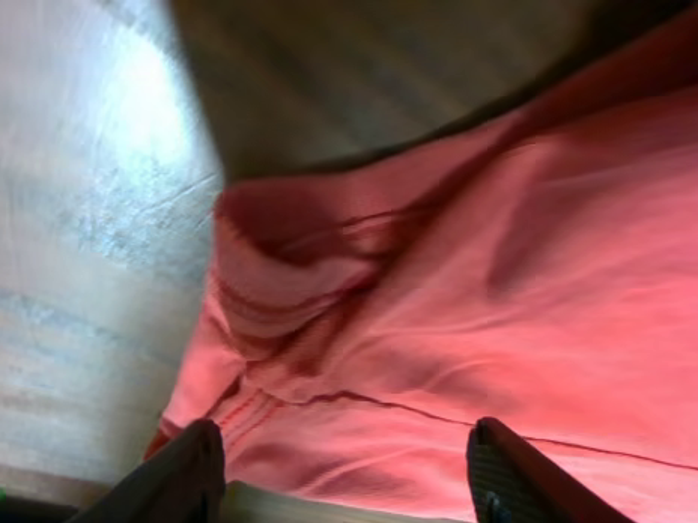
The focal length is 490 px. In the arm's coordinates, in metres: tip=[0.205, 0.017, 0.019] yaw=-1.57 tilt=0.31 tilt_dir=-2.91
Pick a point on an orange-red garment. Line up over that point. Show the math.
Orange-red garment: at (551, 277)
Where the gripper would land: (334, 344)
Gap right in the picture: about 0.046 m
Gap up in the picture: about 0.018 m
Picture right, in the arm's axes = (cos(yaw), sin(yaw)) = (cos(-1.57), sin(-1.57)) = (0.001, -1.000)
Picture up, in the arm's axes = (-sin(yaw), cos(yaw)) = (1.000, 0.001)
Move = gap right * picture right + gap up * picture up = 0.046 * (0.001, -1.000) + 0.018 * (1.000, 0.001) = (0.018, -0.046) m
New position = tip + move = (0.205, 0.017) + (0.018, -0.046) = (0.223, -0.029) m
Length of the move = sqrt(0.018^2 + (-0.046)^2) = 0.049 m
Already lined up (within 0.02 m)? 0.049 >= 0.02, so no
